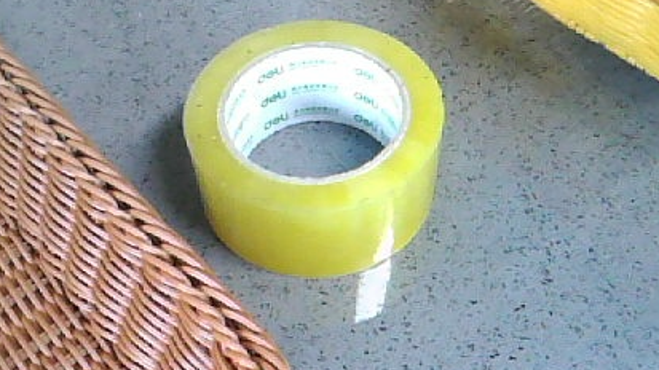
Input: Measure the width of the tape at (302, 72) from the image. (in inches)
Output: 4.2 in.
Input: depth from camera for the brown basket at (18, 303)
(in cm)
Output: 32.4 cm.
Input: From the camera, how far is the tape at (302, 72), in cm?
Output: 36.9 cm.
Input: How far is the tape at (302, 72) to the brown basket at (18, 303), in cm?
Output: 16.4 cm.
